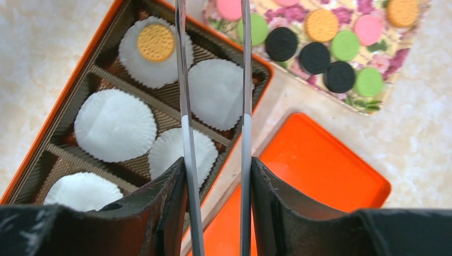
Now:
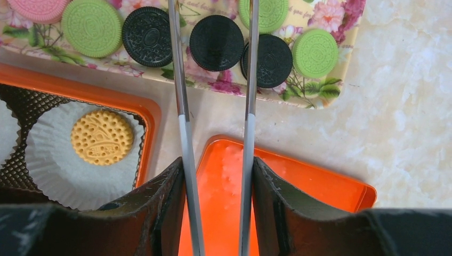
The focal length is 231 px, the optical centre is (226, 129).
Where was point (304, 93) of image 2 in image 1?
[356, 105]
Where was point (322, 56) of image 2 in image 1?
[372, 84]
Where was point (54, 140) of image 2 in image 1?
[207, 82]
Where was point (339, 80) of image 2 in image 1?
[381, 101]
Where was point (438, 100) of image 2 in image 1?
[442, 138]
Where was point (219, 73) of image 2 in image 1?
[309, 76]
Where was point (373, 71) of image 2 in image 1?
[401, 105]
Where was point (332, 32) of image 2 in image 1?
[380, 73]
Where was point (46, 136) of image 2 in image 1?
[204, 78]
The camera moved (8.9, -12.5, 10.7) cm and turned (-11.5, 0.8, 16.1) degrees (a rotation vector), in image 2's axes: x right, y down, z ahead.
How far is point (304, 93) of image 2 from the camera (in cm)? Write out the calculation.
Match in image 1: (356, 105)
Lens distortion: small
Without the rotation = (356, 105) rotated by (11.5, -0.8, -16.1) degrees = (340, 20)
Disparity in y = 20 - 93 = -73 px
Pixels from centre = 20 - 129 = -109 px
Depth = (focal length · move down - pixels from centre · move ahead) / disparity = (231 · (-12.5) - (-109) · 10.7) / (-73) = (-2887.5 - (-1166.3)) / (-73) = -1721.2 / (-73) = 23.6 cm
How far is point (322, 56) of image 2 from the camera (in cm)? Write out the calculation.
Match in image 1: (372, 84)
Lens distortion: small
Without the rotation = (372, 84) rotated by (11.5, -0.8, -16.1) degrees = (353, -8)
Disparity in y = -8 - 56 = -64 px
Pixels from centre = -8 - 129 = -137 px
Depth = (focal length · move down - pixels from centre · move ahead) / disparity = (231 · (-12.5) - (-137) · 10.7) / (-64) = (-2887.5 - (-1465.9)) / (-64) = -1421.6 / (-64) = 22.2 cm
